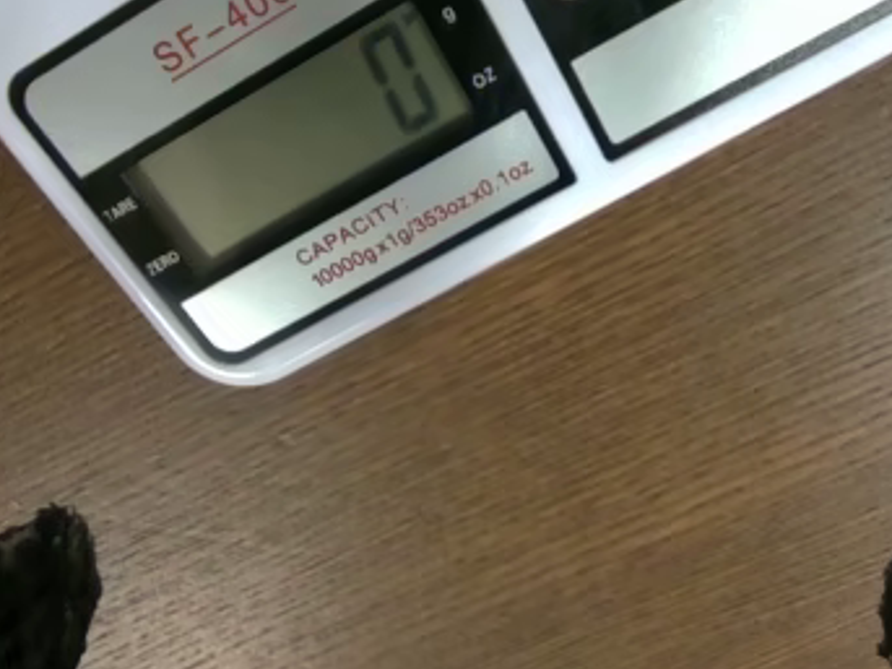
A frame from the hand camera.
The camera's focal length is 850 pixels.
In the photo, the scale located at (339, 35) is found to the left of the gripper.
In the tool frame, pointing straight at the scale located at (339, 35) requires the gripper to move up.
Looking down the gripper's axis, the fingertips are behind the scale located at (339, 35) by 56 millimetres.
